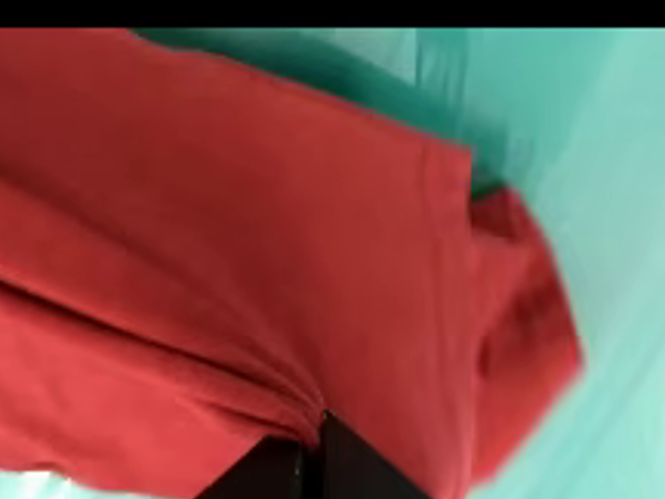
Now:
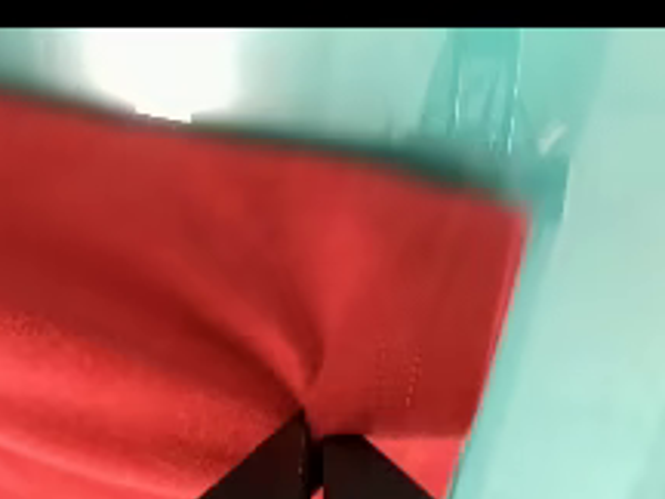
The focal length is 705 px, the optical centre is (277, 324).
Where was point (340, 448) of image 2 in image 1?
on the gripper
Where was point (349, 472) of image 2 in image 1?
on the gripper
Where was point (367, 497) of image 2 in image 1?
on the gripper
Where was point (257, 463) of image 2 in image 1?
on the gripper
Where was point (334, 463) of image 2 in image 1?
on the gripper
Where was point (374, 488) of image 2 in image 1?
on the gripper
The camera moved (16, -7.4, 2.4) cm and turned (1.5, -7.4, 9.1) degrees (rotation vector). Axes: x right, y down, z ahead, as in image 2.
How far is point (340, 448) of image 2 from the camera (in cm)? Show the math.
Match in image 1: it moves with the camera, so can't triangulate
Estimated depth ≈ 14.1 cm
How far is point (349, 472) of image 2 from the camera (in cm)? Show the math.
Match in image 1: it moves with the camera, so can't triangulate
Estimated depth ≈ 13.0 cm
